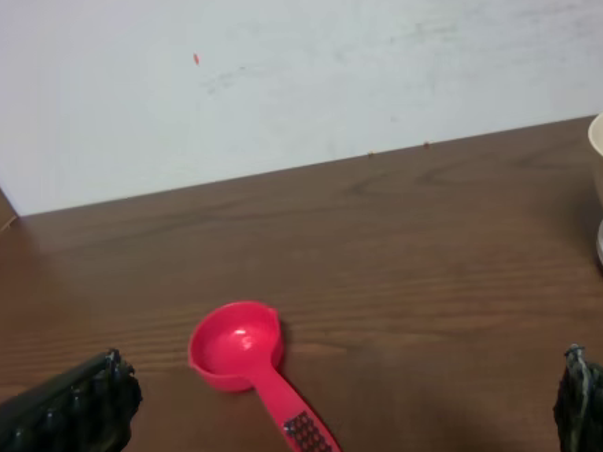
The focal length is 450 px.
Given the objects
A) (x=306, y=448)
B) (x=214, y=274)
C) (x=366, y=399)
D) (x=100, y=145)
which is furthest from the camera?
(x=100, y=145)

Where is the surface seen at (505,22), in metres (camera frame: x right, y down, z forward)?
(0.242, -0.242, 0.503)

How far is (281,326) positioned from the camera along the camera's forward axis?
0.357 meters

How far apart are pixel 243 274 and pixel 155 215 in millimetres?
223

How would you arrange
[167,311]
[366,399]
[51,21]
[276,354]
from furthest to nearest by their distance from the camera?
[51,21] → [167,311] → [276,354] → [366,399]

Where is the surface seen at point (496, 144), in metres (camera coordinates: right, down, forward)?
(0.246, -0.103, 0.538)

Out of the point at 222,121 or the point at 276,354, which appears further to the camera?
the point at 222,121

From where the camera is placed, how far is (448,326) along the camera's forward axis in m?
0.309

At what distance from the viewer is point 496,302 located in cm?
31.7

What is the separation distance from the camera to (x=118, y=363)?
0.313 ft

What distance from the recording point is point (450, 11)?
0.506 meters

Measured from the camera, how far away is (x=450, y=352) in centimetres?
29.0

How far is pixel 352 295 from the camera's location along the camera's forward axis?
0.367 m

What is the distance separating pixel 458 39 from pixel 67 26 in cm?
47.3

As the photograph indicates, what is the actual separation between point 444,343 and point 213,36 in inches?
17.80

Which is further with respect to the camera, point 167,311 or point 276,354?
point 167,311

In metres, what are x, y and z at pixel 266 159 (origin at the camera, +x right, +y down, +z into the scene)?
(-0.047, -0.092, 0.630)

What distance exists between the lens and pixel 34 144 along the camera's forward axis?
655 mm

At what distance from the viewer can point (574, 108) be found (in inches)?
21.41

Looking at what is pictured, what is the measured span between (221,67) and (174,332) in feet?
1.122

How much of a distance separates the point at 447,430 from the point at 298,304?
16.4 centimetres

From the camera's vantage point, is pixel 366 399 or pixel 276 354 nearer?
pixel 366 399

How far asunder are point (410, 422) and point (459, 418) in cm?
2.9
